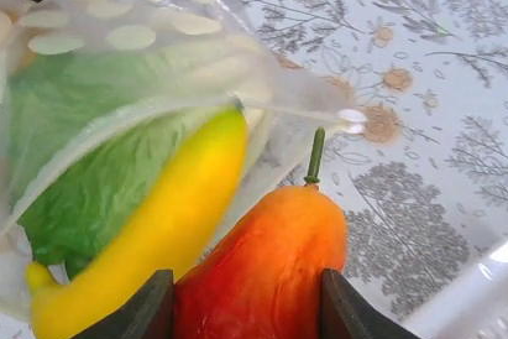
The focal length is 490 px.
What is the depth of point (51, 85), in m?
0.250
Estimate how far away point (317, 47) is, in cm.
36.2
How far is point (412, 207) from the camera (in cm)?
33.1
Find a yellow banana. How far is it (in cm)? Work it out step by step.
Location: (168, 233)
Edge pixels: (34, 329), (244, 158)
Span in the image = √((244 − 34)² + (329 − 158)²) = 271 px
True span ≈ 13.5 cm
Distance from the camera = focal length × true span ÷ span in the image = 490 × 13.5 ÷ 271 = 24.4 cm
